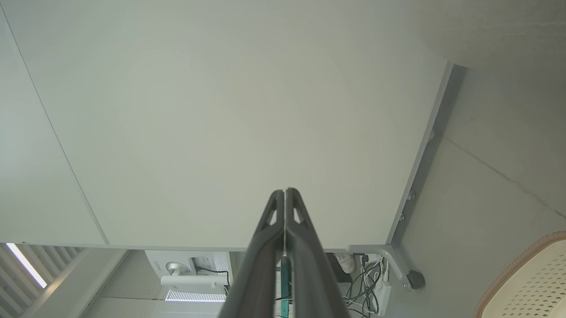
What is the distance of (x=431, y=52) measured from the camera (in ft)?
1.965

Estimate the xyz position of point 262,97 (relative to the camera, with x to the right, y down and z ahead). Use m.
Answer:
(-0.060, -0.174, 0.643)

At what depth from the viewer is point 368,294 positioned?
1.160 m

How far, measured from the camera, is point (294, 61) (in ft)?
1.985

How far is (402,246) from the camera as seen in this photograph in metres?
0.903

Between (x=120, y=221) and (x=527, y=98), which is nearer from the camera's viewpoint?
(x=527, y=98)

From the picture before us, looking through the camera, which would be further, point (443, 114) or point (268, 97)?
point (443, 114)

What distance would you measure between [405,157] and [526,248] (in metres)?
0.371

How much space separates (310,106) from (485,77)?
1.494 feet

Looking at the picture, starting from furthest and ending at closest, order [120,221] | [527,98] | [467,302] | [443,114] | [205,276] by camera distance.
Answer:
1. [205,276]
2. [120,221]
3. [443,114]
4. [467,302]
5. [527,98]

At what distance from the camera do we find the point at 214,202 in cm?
79.1

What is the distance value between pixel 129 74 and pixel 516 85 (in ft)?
3.133

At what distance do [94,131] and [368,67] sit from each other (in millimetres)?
830

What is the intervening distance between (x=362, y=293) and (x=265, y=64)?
4.321 ft

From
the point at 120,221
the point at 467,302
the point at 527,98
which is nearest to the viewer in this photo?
the point at 527,98

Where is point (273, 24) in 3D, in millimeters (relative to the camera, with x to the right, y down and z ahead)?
(-23, -334, 571)

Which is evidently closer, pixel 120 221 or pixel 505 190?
pixel 505 190

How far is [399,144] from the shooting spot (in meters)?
0.706

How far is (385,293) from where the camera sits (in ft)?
3.238

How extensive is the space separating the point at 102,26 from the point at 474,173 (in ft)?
3.429

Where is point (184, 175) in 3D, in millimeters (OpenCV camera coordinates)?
(-334, 57, 743)

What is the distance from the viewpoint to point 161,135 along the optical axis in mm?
686

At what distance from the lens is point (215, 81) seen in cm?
62.4
